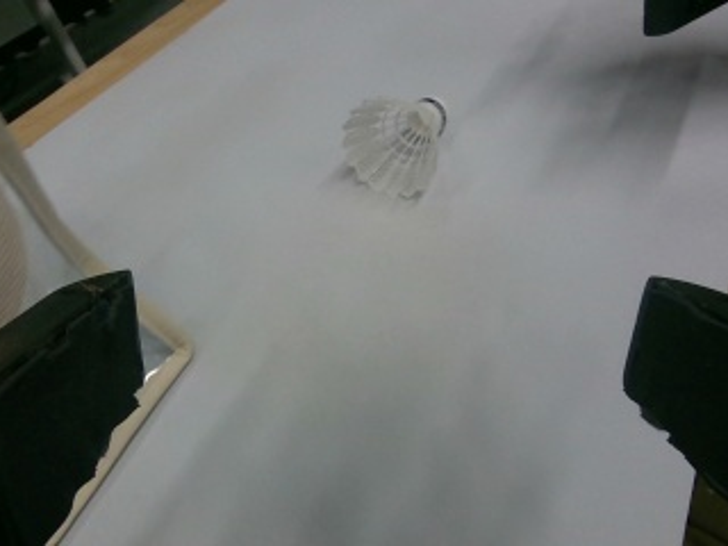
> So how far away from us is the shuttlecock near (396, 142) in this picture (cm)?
About 34 centimetres from the camera.
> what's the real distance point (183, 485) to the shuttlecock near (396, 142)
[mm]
My estimate is 245 millimetres.
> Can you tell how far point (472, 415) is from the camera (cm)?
I'd estimate 23 centimetres.
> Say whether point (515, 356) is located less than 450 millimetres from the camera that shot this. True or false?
true
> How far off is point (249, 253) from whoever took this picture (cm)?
Roughly 30 centimetres.
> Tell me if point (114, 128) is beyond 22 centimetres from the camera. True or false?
true
